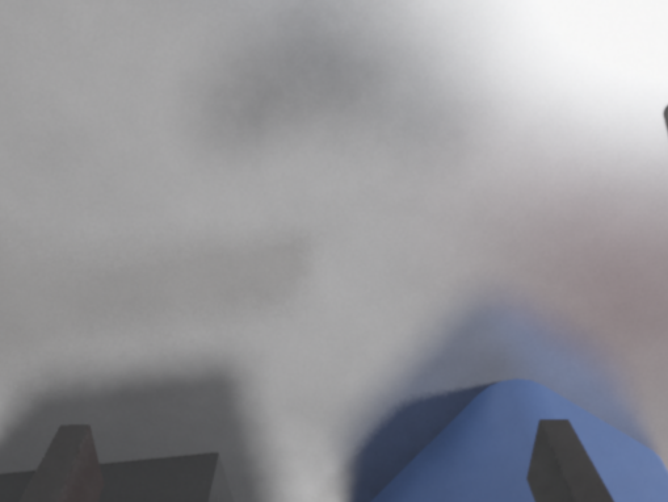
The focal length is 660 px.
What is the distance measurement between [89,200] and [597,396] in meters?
0.189

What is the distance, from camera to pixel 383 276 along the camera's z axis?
0.714 ft

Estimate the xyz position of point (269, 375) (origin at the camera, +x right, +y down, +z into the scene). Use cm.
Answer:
(-2.3, 4.5, 23.7)

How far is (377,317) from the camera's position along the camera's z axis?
0.225 meters

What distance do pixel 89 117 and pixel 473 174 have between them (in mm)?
116

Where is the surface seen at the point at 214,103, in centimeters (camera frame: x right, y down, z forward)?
(-3.5, -4.3, 19.1)

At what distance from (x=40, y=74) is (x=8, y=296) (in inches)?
3.14

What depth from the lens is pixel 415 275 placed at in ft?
0.713

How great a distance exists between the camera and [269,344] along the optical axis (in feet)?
0.758

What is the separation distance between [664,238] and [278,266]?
12.3cm

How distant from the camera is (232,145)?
197 millimetres

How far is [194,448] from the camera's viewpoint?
0.255 m

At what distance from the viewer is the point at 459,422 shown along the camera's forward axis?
241 millimetres

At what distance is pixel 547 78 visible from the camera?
0.615 ft

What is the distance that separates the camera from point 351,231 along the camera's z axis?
0.210 meters

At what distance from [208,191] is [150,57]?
1.68 inches

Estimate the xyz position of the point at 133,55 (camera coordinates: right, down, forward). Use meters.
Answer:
(-0.057, -0.055, 0.185)
